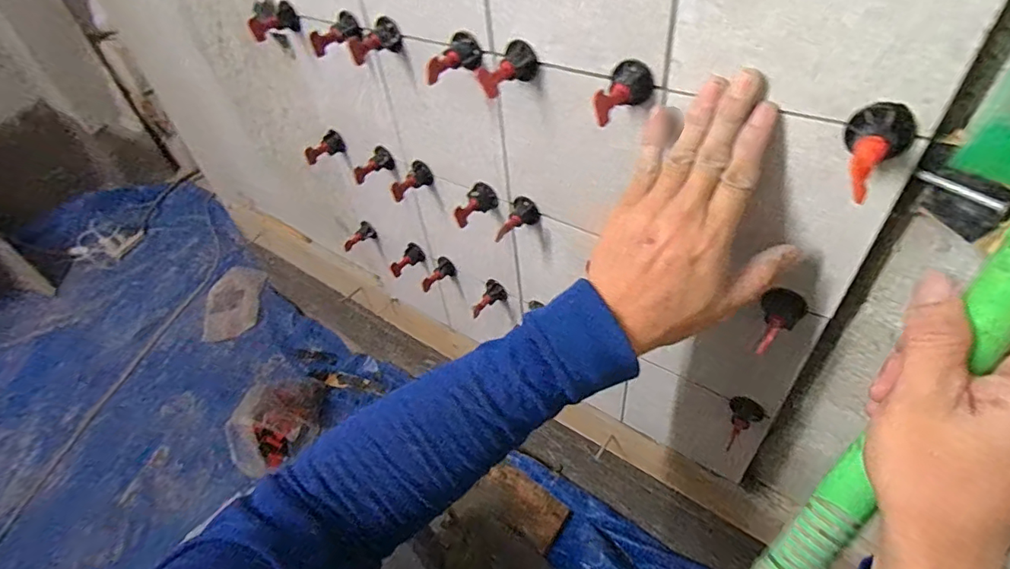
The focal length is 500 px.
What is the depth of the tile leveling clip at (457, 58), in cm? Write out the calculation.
Edges: (425, 70), (483, 51)
True size ≈ 5.0 cm
Size in the image = √((483 − 425)² + (70 − 51)²) = 61 px
Distance from the camera = focal length × true size ÷ size in the image = 500 × 5.0 ÷ 61 = 41.0 cm
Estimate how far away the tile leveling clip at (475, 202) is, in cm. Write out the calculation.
Edges: (453, 215), (495, 191)
True size ≈ 5.0 cm
Size in the image = √((495 − 453)² + (215 − 191)²) = 48 px
Distance from the camera = focal length × true size ÷ size in the image = 500 × 5.0 ÷ 48 = 52.1 cm
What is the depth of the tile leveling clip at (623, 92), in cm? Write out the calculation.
Edges: (593, 106), (652, 72)
True size ≈ 4.6 cm
Size in the image = √((652 − 593)² + (106 − 72)²) = 68 px
Distance from the camera = focal length × true size ÷ size in the image = 500 × 4.6 ÷ 68 = 33.8 cm
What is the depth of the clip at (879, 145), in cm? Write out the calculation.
Edges: (911, 111), (850, 184)
True size ≈ 5.1 cm
Size in the image = √((911 − 850)² + (184 − 111)²) = 95 px
Distance from the camera = focal length × true size ÷ size in the image = 500 × 5.1 ÷ 95 = 26.8 cm
